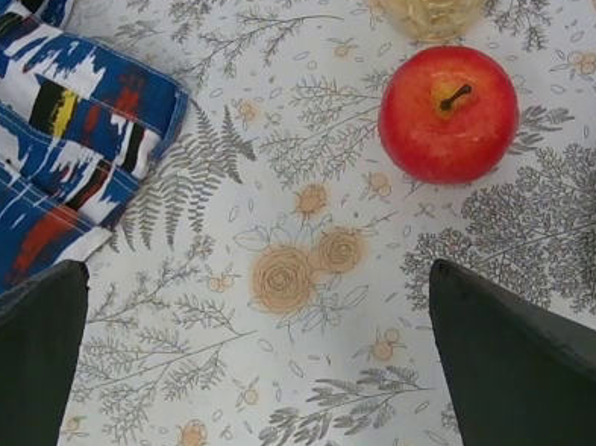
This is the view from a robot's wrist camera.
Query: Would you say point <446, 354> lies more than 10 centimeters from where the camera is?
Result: yep
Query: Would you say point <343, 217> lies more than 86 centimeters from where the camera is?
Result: nope
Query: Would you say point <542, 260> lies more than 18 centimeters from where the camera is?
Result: yep
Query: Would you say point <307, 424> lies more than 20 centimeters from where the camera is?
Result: yep
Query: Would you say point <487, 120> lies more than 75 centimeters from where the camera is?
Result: nope
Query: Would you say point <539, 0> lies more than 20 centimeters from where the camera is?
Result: yep
